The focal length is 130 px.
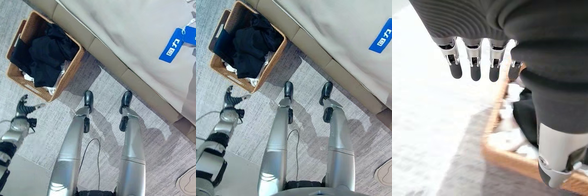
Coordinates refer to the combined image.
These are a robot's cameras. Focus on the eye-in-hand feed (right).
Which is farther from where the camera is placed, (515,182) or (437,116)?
(437,116)

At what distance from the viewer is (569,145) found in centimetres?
6.5

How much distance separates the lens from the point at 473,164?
0.398 meters

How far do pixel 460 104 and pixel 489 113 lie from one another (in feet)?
0.409

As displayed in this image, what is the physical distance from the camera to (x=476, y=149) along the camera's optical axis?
1.395ft

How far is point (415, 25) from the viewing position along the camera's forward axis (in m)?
0.773

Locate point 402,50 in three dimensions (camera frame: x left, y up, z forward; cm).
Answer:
(45.6, 24.7, 64.8)

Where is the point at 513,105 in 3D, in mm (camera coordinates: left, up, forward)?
(-54, -18, 302)

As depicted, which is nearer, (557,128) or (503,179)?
(557,128)

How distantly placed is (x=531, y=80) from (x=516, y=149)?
0.762 feet

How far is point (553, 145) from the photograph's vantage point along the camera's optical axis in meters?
0.070

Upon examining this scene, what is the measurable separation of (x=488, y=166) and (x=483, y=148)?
0.570 feet

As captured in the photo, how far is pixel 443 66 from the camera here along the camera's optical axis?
62.0 centimetres

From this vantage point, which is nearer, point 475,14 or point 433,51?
point 475,14

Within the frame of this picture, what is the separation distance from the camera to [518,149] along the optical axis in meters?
0.259

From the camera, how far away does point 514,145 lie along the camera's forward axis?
26.6 centimetres

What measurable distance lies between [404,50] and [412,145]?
0.511 metres
